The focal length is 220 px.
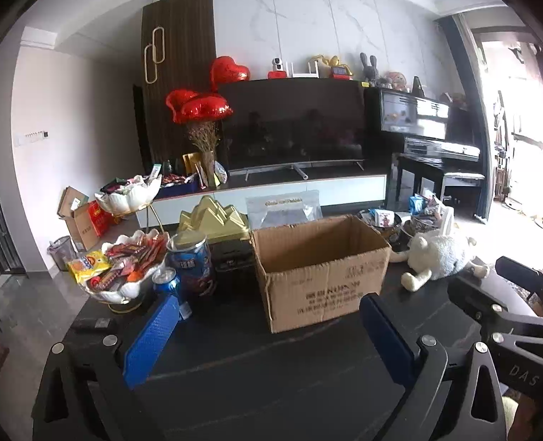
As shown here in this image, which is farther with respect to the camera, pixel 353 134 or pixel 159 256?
pixel 353 134

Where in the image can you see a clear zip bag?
[284,211]

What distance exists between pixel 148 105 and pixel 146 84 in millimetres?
204

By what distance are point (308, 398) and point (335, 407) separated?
4.5cm

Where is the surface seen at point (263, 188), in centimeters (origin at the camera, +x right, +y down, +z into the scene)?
(-5.3, -21.5, 148.4)

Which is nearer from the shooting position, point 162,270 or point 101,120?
point 162,270

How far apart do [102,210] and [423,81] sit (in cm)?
381.8

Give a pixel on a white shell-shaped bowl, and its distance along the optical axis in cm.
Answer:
(126, 291), 35.8 cm

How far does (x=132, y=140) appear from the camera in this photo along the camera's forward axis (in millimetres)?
2904

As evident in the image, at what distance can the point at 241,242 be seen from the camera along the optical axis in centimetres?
54.7

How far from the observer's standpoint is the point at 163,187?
1.413 meters

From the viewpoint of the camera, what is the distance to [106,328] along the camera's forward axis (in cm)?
36.2

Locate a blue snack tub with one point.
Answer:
[191,268]

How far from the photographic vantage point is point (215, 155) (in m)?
1.614

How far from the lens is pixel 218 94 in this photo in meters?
1.407

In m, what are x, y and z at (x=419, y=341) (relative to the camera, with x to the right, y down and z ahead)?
(0.061, 0.049, 0.064)

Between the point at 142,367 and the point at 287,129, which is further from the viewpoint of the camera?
the point at 287,129

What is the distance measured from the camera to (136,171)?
3014mm

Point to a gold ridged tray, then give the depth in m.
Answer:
(211, 218), 0.553 m

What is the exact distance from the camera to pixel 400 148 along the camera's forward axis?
1339mm

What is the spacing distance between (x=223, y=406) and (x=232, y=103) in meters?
1.705
